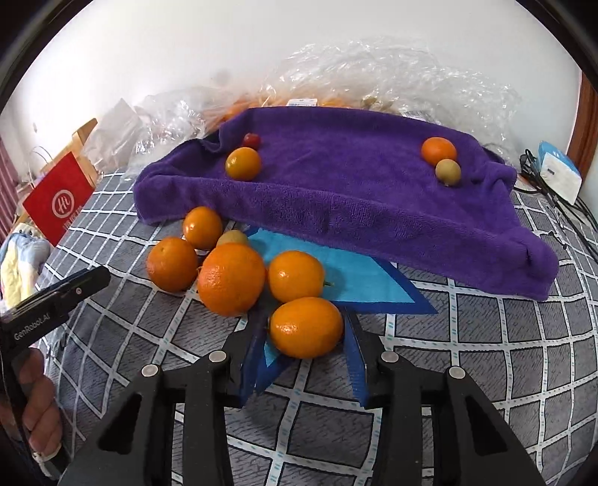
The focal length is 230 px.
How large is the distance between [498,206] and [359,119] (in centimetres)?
20.1

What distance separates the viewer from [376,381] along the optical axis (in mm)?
67

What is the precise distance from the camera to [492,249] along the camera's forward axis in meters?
0.11

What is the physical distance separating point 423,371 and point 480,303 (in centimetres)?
8.8

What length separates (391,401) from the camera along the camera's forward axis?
0.05 m

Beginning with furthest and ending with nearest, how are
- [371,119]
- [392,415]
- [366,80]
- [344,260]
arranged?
1. [366,80]
2. [371,119]
3. [344,260]
4. [392,415]

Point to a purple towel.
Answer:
(374,194)

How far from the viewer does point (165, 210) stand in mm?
184

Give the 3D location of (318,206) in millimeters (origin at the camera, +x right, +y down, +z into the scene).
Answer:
(9, -29, 140)

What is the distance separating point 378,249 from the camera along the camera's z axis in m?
0.14

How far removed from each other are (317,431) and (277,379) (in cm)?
3.4

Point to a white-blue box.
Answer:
(559, 174)

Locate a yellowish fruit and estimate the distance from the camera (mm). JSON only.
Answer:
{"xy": [447, 171], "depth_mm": 178}

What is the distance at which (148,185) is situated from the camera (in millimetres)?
175

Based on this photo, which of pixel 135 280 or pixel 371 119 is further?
pixel 371 119

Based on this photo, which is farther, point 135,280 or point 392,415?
point 135,280

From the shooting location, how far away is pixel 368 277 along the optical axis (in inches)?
5.54

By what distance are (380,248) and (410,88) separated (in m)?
0.31

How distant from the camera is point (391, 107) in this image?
0.26 meters

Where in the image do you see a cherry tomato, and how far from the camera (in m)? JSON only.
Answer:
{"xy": [251, 140], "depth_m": 0.250}

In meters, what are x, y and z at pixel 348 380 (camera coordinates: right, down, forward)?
(0.023, 0.063, 0.102)
